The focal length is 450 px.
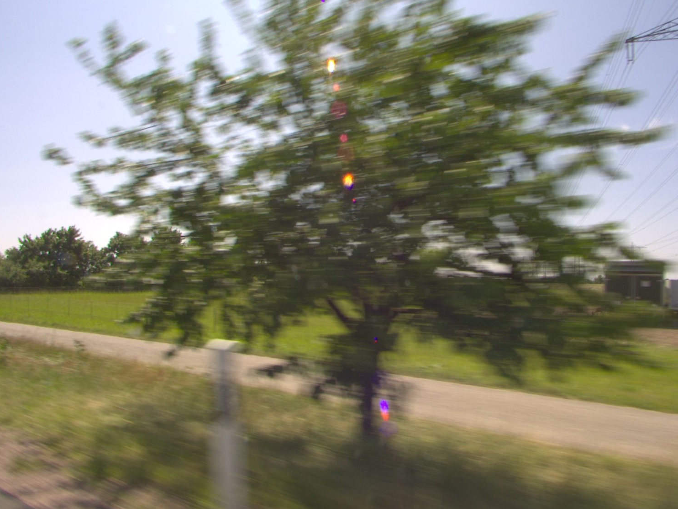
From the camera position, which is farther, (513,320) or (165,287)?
(165,287)

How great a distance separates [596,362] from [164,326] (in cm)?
1246

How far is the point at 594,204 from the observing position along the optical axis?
3.95 meters

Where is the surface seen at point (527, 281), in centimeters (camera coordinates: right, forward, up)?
(224, 522, -31)

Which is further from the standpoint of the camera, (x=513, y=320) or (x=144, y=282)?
(x=144, y=282)

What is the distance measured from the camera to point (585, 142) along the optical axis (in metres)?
4.58

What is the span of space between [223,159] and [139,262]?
1641 millimetres

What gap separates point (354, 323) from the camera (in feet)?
15.4

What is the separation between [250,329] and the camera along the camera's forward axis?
6231 mm

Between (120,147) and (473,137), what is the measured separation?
11.8 feet

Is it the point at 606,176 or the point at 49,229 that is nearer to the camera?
the point at 606,176

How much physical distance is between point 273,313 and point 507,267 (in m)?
2.95

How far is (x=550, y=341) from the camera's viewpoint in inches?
146

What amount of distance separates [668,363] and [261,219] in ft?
47.8

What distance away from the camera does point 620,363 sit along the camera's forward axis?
12854 millimetres

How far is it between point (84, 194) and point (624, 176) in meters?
6.44

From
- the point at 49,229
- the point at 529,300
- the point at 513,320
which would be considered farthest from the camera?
the point at 49,229

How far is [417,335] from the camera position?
399 centimetres

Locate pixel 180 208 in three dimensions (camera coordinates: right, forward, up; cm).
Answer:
(-175, 506, 49)

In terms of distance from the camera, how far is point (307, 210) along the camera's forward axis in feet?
14.3

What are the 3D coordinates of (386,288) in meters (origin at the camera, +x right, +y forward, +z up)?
(0.49, 4.58, -0.33)

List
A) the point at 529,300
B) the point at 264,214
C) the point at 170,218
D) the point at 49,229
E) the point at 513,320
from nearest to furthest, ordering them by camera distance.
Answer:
1. the point at 513,320
2. the point at 264,214
3. the point at 529,300
4. the point at 170,218
5. the point at 49,229

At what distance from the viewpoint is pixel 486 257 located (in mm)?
5209
